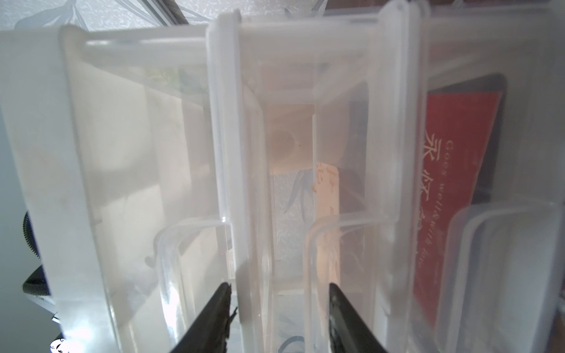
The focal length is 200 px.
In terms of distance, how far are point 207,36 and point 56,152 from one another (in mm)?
73

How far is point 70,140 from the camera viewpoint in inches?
3.07

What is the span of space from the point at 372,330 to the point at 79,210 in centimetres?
14.6

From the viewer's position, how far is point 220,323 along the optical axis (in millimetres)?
78

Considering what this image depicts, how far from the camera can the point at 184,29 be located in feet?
0.26

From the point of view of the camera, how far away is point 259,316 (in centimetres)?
8.7

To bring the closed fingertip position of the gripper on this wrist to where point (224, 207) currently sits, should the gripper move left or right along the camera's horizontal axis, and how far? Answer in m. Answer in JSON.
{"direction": "left", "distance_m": 0.022}

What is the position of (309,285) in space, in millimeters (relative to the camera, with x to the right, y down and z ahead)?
(19, 57, 113)

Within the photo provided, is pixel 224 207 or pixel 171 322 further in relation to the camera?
pixel 171 322

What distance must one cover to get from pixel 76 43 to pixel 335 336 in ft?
0.48

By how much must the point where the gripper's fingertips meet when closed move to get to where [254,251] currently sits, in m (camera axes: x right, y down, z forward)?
(-0.010, -0.021, -0.011)

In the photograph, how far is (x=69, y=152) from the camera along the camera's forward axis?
0.258 feet

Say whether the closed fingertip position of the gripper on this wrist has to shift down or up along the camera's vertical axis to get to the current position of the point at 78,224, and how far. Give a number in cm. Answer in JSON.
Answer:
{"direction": "up", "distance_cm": 3.2}

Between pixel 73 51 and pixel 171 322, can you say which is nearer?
pixel 73 51

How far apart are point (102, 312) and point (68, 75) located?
0.317ft

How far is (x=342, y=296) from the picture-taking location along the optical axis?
8.1cm

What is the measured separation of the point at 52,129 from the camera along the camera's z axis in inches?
3.01

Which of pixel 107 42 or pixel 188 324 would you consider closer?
pixel 107 42

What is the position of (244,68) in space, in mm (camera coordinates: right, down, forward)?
(-12, -40, 78)

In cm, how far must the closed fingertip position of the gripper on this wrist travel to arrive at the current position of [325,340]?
4.1

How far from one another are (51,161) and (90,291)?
56 mm

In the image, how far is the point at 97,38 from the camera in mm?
77

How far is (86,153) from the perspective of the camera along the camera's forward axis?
82mm

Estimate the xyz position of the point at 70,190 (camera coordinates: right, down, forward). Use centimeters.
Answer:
(-8.4, 0.5, 8.1)
